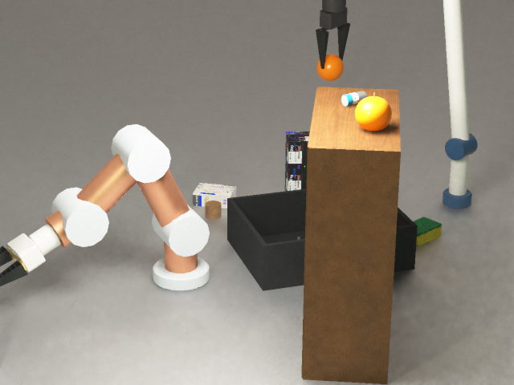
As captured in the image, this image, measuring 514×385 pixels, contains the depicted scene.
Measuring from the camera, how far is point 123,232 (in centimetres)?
330.6

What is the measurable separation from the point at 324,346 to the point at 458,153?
3.274 ft

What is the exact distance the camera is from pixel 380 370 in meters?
2.610

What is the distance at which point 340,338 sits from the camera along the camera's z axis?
2589mm

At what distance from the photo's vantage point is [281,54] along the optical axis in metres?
4.801

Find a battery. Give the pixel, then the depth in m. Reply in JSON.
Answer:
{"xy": [352, 98], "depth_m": 2.647}

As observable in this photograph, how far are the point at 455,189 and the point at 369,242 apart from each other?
3.350 ft

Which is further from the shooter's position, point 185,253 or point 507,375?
point 185,253

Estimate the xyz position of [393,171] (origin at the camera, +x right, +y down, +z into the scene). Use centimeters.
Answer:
(26.6, -4.2, 243.2)

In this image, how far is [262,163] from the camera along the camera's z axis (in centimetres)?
376.7

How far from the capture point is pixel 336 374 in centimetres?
262.4

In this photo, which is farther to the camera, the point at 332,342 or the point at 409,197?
the point at 409,197

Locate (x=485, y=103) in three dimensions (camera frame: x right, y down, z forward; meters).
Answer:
(0.788, -0.306, 4.290)

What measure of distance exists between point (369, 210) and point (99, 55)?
251.0cm

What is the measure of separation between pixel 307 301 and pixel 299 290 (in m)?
0.446

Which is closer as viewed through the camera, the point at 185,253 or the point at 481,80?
the point at 185,253

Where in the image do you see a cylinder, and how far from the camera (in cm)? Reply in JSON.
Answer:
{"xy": [213, 209], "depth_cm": 337.4}

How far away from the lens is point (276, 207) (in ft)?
10.703

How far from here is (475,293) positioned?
3000 mm
